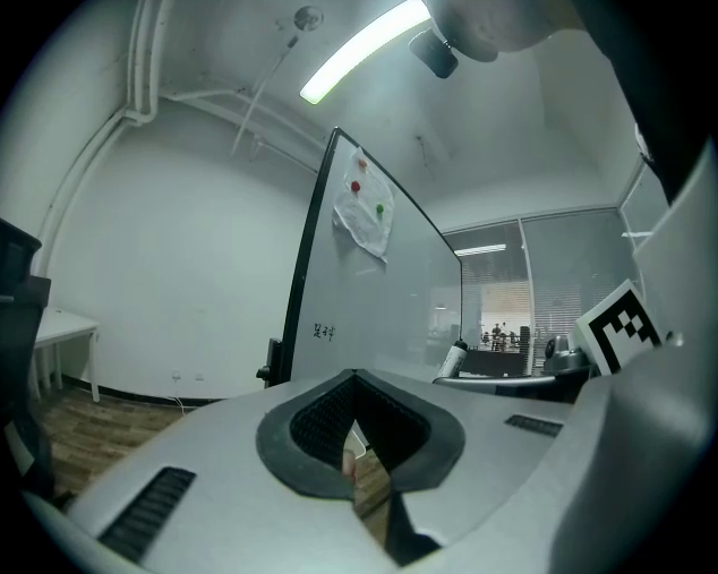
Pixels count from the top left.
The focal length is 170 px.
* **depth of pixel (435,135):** 1.8 m.
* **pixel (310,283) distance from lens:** 0.3 m.
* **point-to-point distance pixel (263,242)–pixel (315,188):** 1.9 m.
